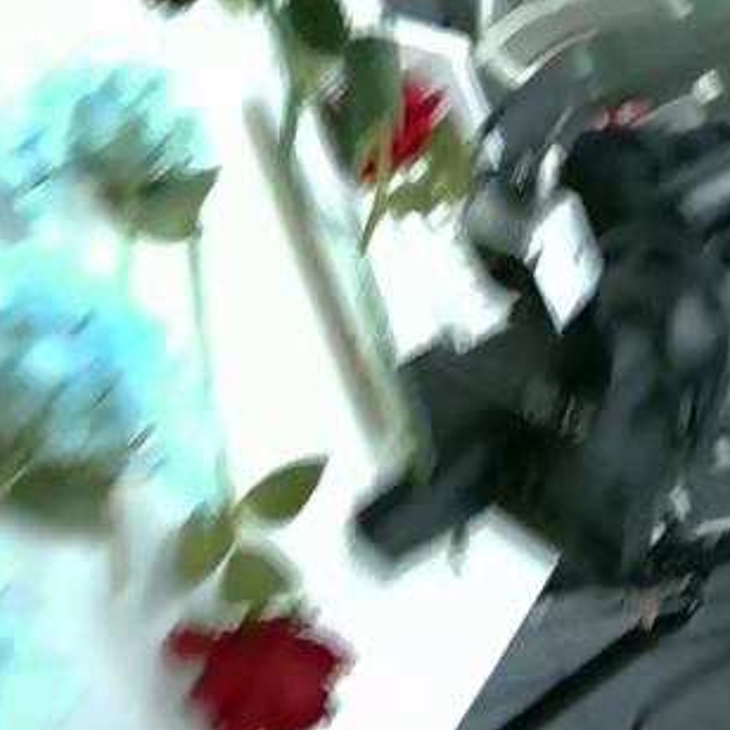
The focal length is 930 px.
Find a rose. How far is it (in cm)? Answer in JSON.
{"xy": [261, 676], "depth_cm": 46.4}
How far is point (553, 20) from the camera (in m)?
2.59
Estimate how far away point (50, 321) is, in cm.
39.7
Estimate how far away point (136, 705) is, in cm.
46.4
